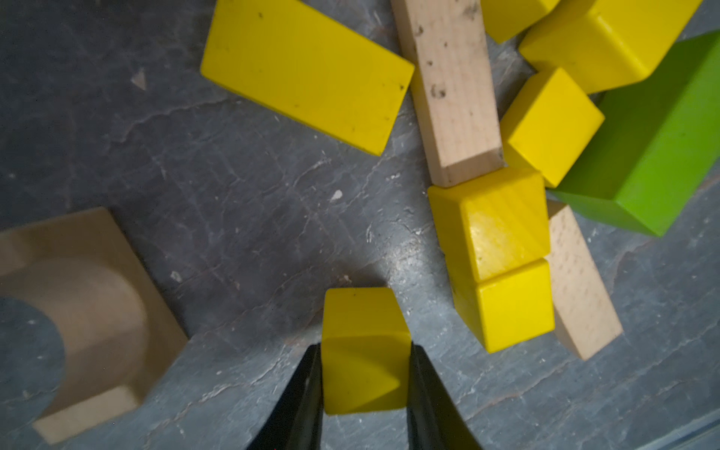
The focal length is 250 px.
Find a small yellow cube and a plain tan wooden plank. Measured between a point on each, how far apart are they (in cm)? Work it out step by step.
Small yellow cube: pixel (366, 344), depth ≈ 8.2 cm
Plain tan wooden plank: pixel (441, 30), depth ≈ 8.1 cm
Offset in the image plane ≈ 9.9 cm
Depth offset = 8.2 − 8.1 = 0.1 cm
Straight-line distance = √(offset in the image plane² + depth offset²) = √(9.9² + 0.1²) = 9.9 cm
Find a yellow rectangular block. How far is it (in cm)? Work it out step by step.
Location: (283, 55)
Edges: (212, 22), (399, 106)
Apparent size = √((399 − 212)² + (106 − 22)²) = 205 px
Actual size ≈ 6.0 cm
Distance from the camera = focal length × actual size / apparent size = 250 × 6.0 / 205 = 7.3 cm
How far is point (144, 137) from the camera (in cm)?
8.7
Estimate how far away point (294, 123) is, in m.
0.093
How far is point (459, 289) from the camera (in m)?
0.105
